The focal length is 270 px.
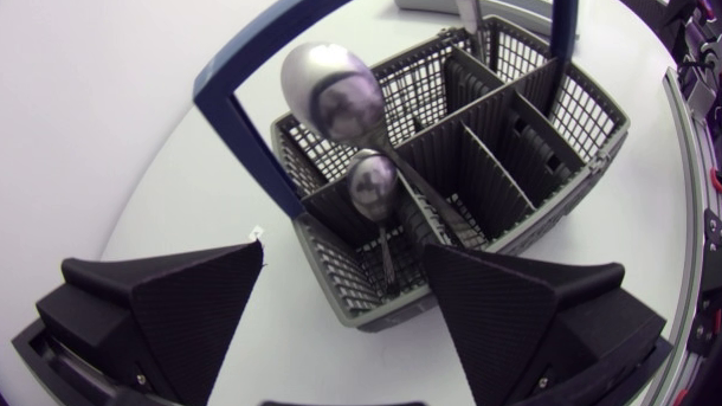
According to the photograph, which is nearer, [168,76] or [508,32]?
[508,32]

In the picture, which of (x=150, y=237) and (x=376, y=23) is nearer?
(x=150, y=237)

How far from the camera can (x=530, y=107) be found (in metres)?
0.14

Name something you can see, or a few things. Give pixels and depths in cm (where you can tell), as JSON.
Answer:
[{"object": "blue handle", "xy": [230, 105], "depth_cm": 8.9}, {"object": "big spoon", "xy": [332, 91]}, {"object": "small spoon", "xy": [374, 182], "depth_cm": 14.0}]

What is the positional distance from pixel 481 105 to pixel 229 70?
14.2cm

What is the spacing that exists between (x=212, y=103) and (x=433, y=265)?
105mm

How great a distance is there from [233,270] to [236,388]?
9.71 inches

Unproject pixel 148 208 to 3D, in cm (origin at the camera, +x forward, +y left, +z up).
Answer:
(37.6, 38.4, -2.0)

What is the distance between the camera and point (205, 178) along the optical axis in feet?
1.17

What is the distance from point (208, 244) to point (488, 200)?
317mm

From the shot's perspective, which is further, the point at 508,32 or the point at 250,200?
the point at 250,200

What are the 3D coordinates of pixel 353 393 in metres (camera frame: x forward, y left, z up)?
(0.196, 0.004, -0.171)

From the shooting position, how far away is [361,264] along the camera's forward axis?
0.741 feet

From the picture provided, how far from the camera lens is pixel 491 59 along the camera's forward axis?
19.9 cm

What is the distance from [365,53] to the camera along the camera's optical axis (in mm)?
371

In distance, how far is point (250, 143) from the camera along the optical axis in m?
0.11

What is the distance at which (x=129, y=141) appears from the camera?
0.39m

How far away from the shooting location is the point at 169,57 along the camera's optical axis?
392mm
